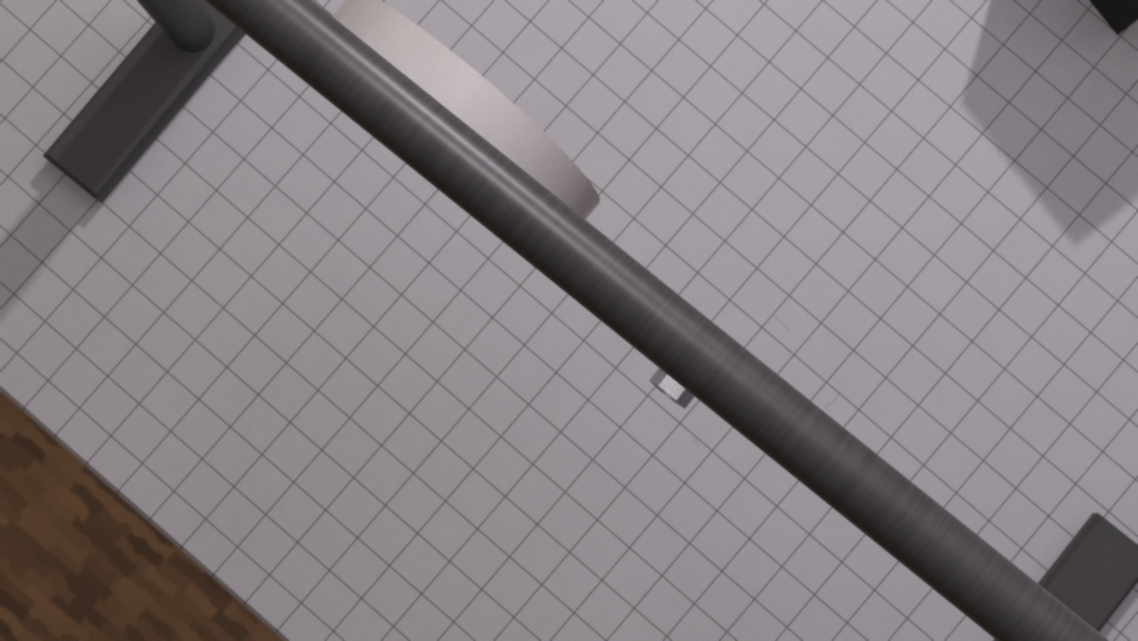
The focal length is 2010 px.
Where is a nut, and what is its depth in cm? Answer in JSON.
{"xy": [671, 388], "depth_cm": 64.4}
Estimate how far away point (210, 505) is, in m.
0.834
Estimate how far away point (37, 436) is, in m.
1.513
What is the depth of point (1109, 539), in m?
0.821
